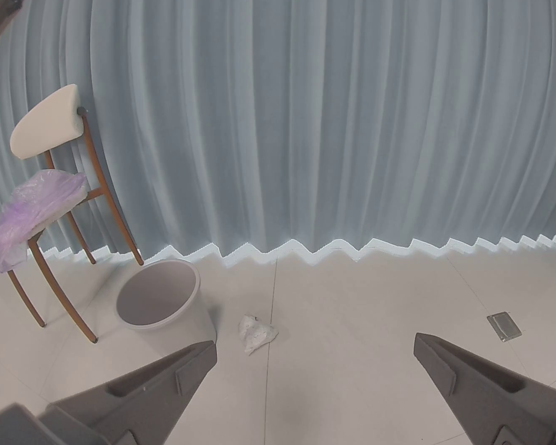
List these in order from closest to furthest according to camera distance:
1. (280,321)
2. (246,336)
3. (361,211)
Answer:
(246,336), (280,321), (361,211)

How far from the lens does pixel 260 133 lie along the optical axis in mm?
676

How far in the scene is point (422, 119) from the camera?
59.6 centimetres

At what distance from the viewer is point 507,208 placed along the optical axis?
670mm

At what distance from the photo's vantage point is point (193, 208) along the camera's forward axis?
35.64 inches

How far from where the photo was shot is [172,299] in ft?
2.010

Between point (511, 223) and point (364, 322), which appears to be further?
point (511, 223)

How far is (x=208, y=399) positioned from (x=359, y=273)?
2.156 feet

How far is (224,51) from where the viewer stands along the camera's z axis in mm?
617

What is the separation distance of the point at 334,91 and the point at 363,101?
10.4cm

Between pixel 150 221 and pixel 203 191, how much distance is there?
1.018 ft

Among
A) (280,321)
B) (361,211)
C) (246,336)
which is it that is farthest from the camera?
(361,211)

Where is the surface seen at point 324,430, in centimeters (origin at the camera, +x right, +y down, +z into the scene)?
(8.3, 46.8, 34.9)

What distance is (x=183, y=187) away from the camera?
845 millimetres

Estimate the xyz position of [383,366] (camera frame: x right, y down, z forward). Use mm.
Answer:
(270, 389, 458)

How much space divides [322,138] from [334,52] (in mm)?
269

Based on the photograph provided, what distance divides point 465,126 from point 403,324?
0.746 m

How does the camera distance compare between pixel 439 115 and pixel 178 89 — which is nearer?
pixel 439 115

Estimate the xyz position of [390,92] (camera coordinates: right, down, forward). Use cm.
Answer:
(33.6, -42.0, 56.7)

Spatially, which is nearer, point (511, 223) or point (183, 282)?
point (183, 282)

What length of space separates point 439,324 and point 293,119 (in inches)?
32.80

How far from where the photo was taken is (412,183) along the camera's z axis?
71.8cm

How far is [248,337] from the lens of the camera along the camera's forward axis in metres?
0.548
